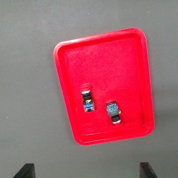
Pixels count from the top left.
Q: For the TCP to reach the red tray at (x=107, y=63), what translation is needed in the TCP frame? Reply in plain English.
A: You'd move 3.4cm to the right, 16.0cm up and 39.7cm forward.
